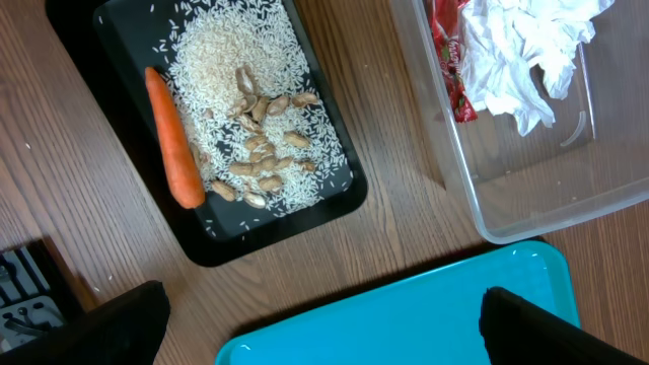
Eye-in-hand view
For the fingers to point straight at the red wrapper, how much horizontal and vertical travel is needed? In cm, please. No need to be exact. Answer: right: 10 / up: 7
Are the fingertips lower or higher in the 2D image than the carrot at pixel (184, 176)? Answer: lower
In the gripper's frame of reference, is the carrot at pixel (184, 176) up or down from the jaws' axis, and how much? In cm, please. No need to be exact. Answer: down: 6
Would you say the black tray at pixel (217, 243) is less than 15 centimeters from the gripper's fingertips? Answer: no
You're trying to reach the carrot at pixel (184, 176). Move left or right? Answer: left
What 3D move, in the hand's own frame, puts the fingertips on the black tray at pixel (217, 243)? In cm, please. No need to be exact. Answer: left: 12 / down: 14 / forward: 22
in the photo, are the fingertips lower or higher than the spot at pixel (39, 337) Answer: higher
